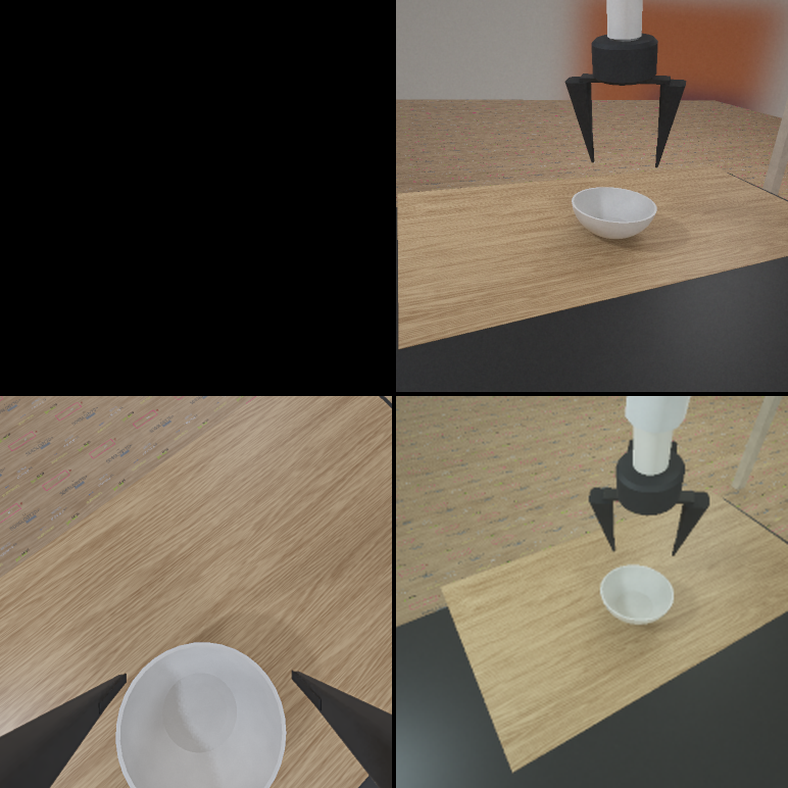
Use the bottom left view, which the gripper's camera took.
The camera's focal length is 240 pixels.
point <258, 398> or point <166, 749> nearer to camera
Point <166, 749>
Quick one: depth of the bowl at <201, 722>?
0.211 metres
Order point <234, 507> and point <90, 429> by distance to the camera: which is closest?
Point <234, 507>
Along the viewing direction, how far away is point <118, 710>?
0.214 metres
